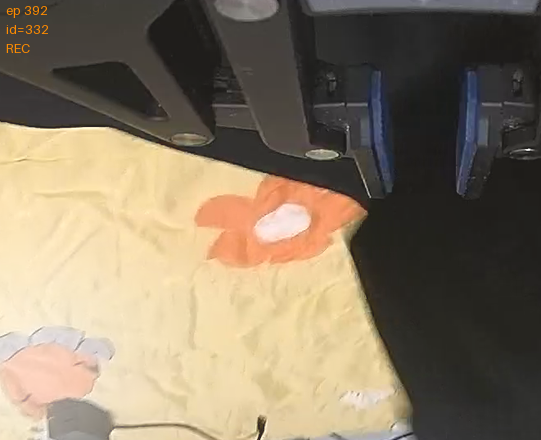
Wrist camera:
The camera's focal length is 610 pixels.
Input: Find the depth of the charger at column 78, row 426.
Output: 56.2cm
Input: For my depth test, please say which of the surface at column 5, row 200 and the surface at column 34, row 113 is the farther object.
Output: The surface at column 5, row 200
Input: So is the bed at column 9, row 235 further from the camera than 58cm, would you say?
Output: No
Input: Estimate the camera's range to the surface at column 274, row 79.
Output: 7.9cm
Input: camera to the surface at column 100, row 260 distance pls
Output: 36.3cm
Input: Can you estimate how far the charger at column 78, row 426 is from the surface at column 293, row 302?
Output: 27.6cm
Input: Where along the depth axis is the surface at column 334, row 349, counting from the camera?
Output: 53.2cm
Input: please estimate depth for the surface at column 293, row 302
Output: 44.7cm
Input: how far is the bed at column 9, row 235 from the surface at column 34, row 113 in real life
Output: 10.4cm
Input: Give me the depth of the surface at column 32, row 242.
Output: 33.6cm
